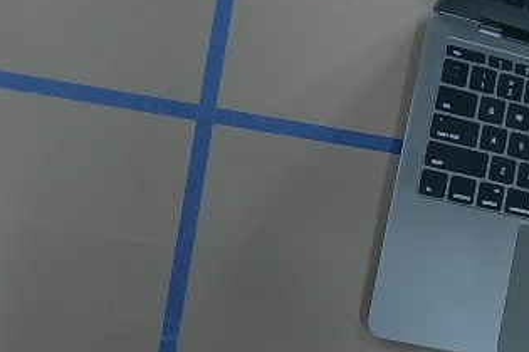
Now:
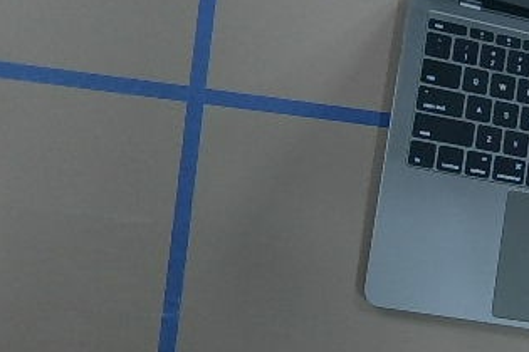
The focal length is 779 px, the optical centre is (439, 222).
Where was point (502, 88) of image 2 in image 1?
[519, 118]
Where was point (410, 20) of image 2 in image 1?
[428, 46]
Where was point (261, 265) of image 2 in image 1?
[263, 290]
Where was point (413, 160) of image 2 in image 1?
[424, 189]
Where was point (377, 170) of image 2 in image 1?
[386, 197]
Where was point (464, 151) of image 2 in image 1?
[476, 182]
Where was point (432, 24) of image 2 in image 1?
[450, 50]
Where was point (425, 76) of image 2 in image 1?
[440, 103]
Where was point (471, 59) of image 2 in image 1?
[488, 88]
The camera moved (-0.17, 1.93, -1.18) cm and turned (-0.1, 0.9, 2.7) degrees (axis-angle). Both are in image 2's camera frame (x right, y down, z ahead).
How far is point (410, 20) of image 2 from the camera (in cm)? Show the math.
Same point in image 1: (428, 46)
Lens distortion: small
Corrected for the turn = (428, 46) rotated by (0.1, -0.9, -2.7) degrees = (407, 45)
Shift in y = 45 - 20 = 25 px
Pixels from centre = 45 - 222 = -177 px
Depth = (focal length * move down - pixels from centre * move ahead) / shift = (779 * 1.93 - (-177) * (-1.18)) / 25 = (1503.47 - 208.86) / 25 = 1294.61 / 25 = 51.8 cm
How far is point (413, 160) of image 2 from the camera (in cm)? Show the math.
Same point in image 1: (424, 189)
Lens distortion: small
Corrected for the turn = (424, 189) rotated by (0.1, -0.9, -2.7) degrees = (410, 189)
Shift in y = 189 - 160 = 29 px
Pixels from centre = 189 - 222 = -33 px
Depth = (focal length * move down - pixels from centre * move ahead) / shift = (779 * 1.93 - (-33) * (-1.18)) / 29 = (1503.47 - 38.94) / 29 = 1464.53 / 29 = 50.5 cm
